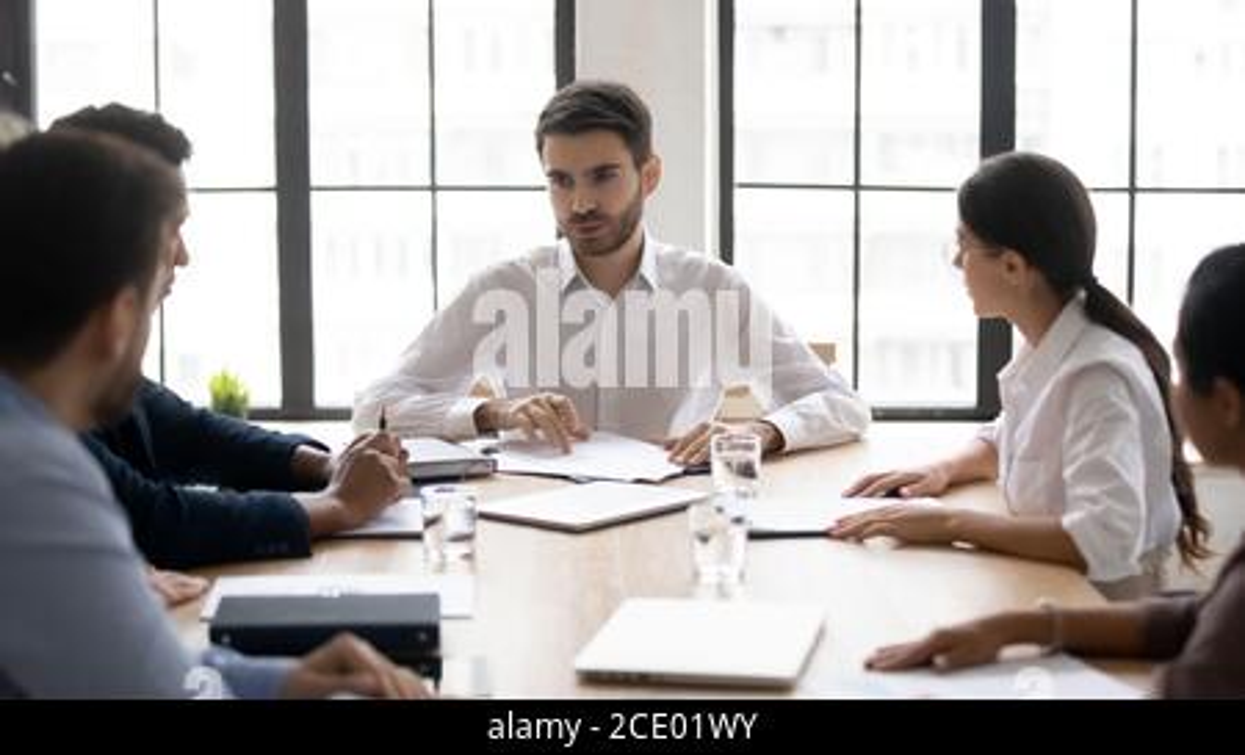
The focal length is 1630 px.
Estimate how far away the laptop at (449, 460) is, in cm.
260.0
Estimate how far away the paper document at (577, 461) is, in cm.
271.9
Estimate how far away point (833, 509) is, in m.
2.29
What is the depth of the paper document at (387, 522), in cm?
223.2
